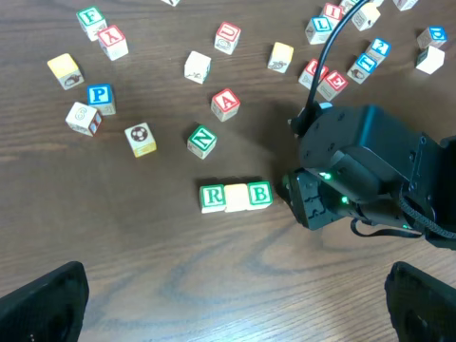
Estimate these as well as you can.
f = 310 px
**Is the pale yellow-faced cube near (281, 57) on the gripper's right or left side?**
right

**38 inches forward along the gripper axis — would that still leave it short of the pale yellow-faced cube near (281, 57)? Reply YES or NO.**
NO.

